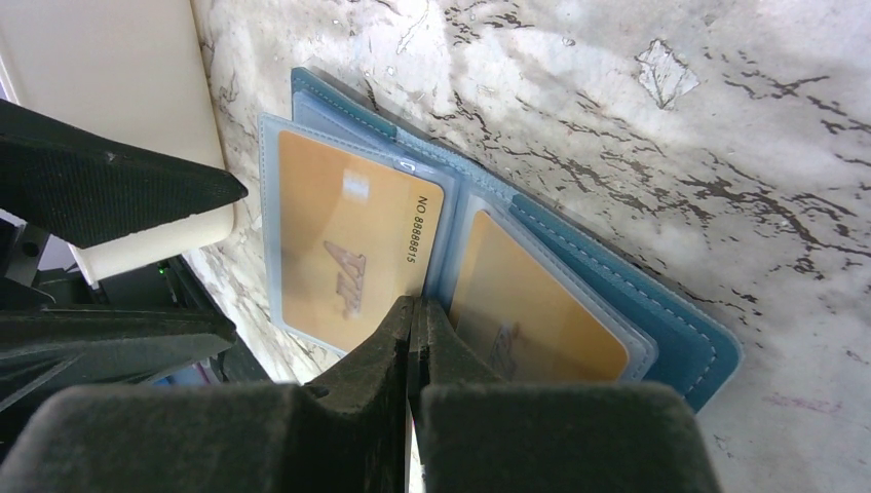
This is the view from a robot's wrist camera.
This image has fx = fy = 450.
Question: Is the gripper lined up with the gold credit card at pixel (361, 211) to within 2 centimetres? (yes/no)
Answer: no

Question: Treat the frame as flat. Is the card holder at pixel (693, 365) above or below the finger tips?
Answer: below

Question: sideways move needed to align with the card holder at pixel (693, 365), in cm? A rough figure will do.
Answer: 6 centimetres right

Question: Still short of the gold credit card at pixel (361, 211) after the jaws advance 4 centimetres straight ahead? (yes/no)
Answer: no

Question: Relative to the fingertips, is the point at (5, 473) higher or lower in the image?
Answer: lower

